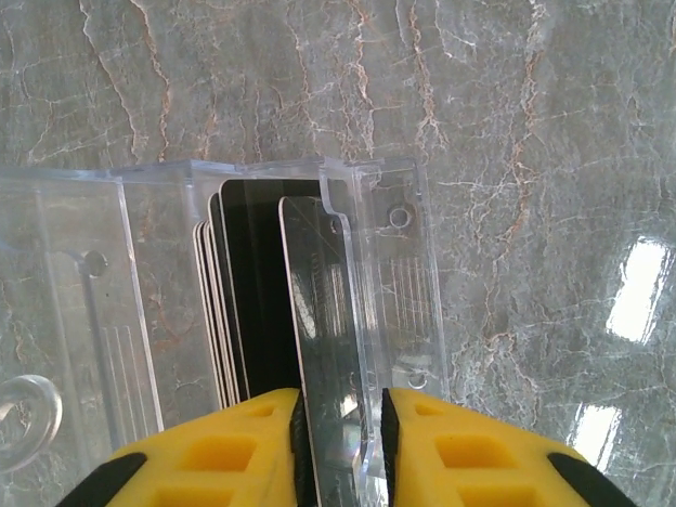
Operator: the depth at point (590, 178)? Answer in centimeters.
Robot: 14.8 centimeters.
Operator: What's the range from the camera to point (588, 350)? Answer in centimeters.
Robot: 15.4 centimeters.
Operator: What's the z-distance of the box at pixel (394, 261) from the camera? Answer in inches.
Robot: 6.2 inches.
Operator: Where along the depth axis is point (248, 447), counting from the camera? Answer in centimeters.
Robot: 6.9 centimeters.
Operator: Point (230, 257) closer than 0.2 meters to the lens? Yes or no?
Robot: Yes.
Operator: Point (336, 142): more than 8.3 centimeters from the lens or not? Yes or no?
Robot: Yes.
